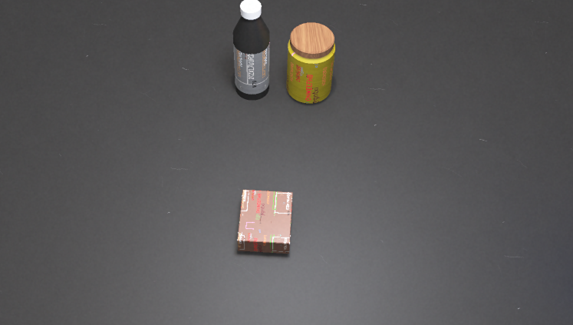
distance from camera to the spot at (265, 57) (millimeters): 1094
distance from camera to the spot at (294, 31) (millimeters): 1090
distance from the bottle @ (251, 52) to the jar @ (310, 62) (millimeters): 89
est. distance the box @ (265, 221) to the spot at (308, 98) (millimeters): 248
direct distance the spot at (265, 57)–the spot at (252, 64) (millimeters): 22
